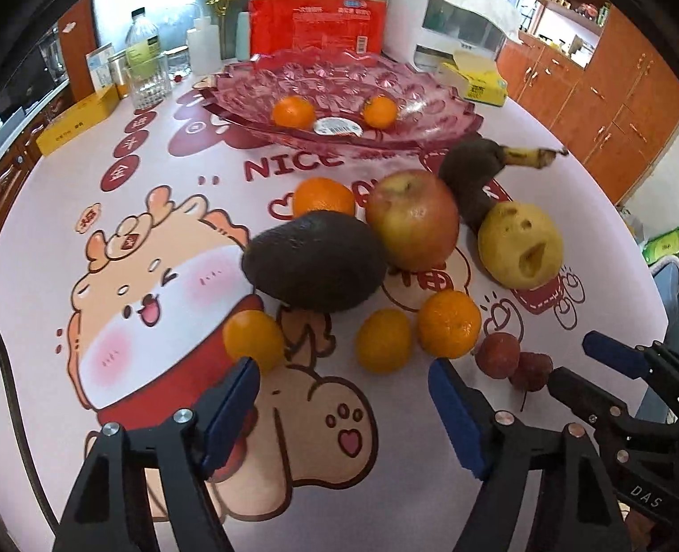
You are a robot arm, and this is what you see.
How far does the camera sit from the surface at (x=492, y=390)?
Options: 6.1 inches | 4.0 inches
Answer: 6.1 inches
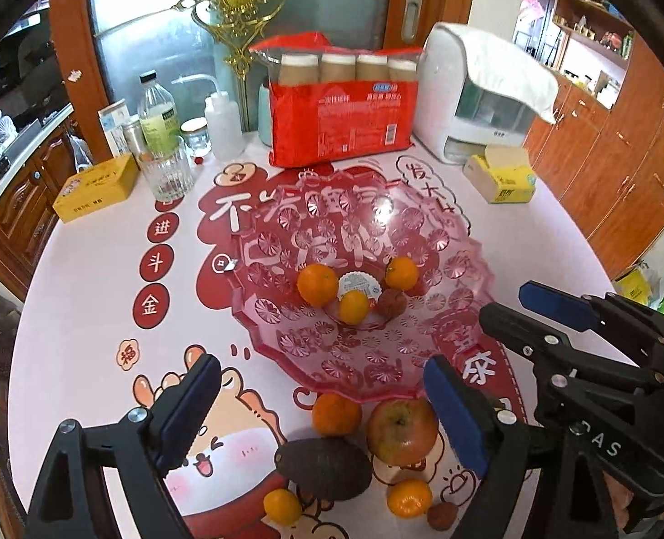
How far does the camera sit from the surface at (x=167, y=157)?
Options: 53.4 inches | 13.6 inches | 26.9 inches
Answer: 13.6 inches
